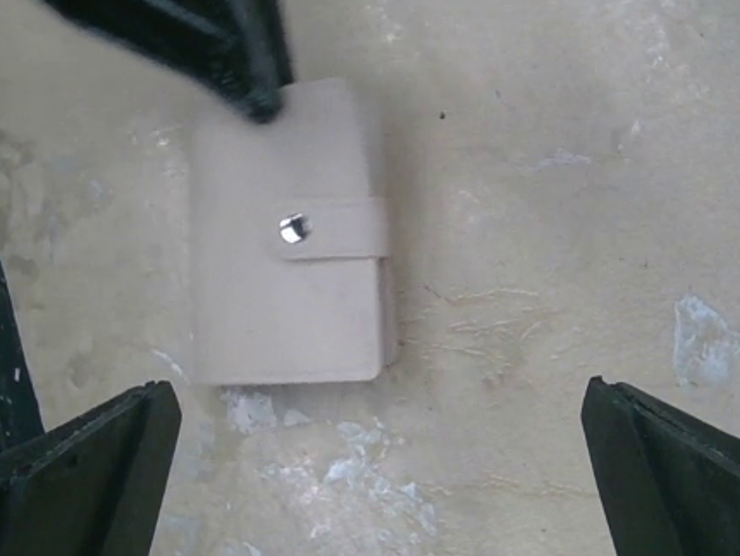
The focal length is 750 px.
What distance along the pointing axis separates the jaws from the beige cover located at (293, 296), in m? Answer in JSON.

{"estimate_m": 0.096}

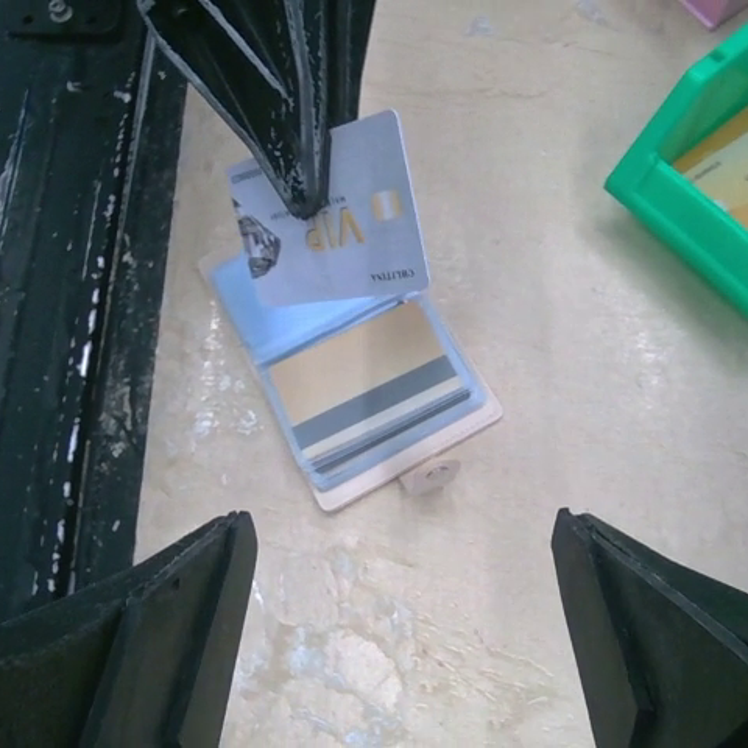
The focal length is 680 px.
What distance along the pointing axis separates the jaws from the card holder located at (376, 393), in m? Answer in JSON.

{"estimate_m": 0.163}

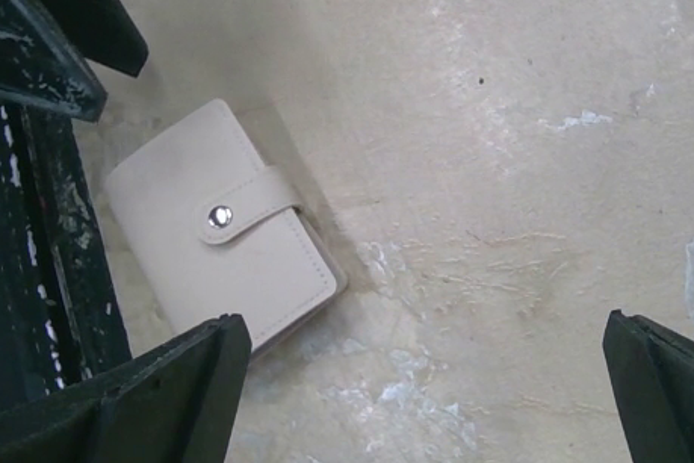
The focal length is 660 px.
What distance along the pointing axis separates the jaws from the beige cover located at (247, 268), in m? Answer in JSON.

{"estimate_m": 0.097}

